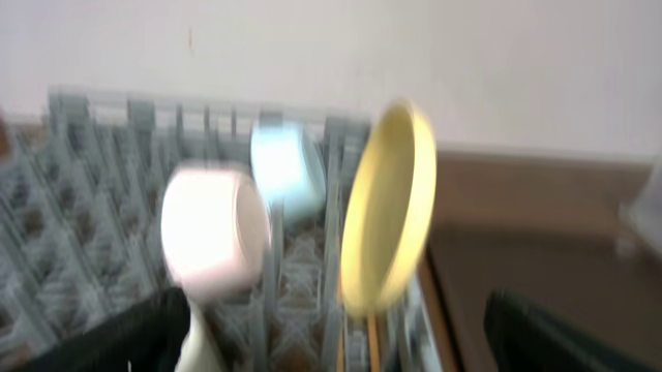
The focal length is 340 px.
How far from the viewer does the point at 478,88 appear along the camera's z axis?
0.60 m

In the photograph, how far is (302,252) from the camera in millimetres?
369

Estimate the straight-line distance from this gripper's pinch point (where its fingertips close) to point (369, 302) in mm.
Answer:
192

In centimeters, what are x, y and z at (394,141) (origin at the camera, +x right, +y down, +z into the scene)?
(5.8, -4.4, 32.1)

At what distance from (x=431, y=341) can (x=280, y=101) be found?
495 millimetres

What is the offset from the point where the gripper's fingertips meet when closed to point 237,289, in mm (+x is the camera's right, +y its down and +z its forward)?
(-77, 49, 174)

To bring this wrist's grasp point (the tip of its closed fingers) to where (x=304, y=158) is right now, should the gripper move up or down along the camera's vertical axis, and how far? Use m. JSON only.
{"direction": "up", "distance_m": 0.063}

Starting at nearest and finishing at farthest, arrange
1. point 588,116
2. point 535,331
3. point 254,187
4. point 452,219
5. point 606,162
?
point 535,331
point 254,187
point 452,219
point 588,116
point 606,162

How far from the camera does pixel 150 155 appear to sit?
0.50 metres

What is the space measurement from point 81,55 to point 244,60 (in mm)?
270

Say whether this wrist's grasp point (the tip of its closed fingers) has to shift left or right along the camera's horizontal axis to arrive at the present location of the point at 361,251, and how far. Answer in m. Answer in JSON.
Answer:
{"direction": "right", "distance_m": 0.030}

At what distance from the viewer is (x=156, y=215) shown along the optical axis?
405 millimetres

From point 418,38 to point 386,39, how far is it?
5.3cm

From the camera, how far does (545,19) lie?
545 millimetres

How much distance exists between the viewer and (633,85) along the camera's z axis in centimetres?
61.0

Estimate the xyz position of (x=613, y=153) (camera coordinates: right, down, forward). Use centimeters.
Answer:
(57.8, -6.9, 68.7)

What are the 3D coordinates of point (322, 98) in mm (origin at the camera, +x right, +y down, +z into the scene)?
(-21, -157, 602)

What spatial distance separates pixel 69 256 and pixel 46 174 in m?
0.27

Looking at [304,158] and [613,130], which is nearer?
[304,158]

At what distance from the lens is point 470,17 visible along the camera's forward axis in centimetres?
53.9

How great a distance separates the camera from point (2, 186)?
422 millimetres

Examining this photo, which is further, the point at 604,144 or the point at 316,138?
the point at 604,144

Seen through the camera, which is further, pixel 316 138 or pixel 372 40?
pixel 372 40

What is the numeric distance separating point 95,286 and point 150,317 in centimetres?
28.4

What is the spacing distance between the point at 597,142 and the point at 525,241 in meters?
0.39

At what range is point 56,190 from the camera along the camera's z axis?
1.416ft

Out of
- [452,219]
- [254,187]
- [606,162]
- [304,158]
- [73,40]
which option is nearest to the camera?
[254,187]
